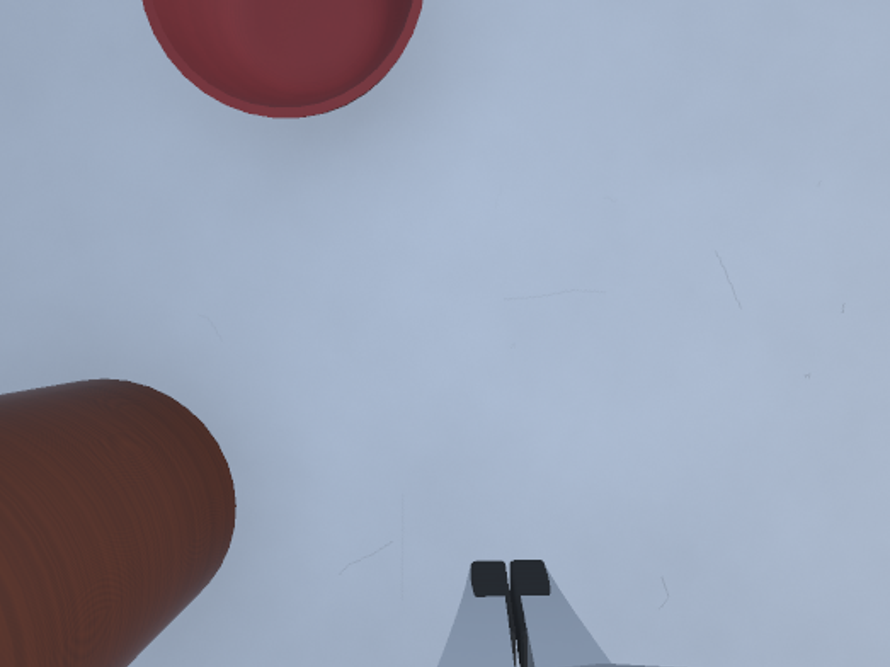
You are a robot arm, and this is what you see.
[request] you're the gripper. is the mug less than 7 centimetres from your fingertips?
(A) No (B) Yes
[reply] (A)
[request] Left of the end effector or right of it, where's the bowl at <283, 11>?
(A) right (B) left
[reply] (B)
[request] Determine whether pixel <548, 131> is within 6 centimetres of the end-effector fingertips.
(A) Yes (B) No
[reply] (B)
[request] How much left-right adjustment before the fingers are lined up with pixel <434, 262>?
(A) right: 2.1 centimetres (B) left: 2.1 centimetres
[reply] (B)
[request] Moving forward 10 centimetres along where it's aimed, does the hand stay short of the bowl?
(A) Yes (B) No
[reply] (B)
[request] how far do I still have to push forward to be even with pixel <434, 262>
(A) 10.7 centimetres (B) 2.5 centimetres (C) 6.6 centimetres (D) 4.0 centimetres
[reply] (C)
